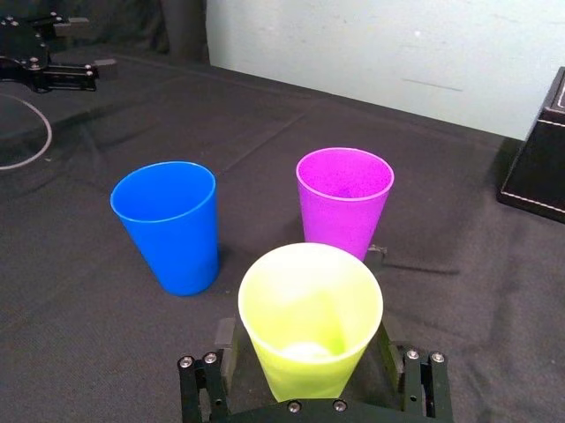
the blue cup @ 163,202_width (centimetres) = 5.5
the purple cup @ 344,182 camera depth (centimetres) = 26.6
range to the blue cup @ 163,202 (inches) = 9.9
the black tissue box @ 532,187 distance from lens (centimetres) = 30.8
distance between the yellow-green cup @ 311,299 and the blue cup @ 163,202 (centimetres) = 13.4
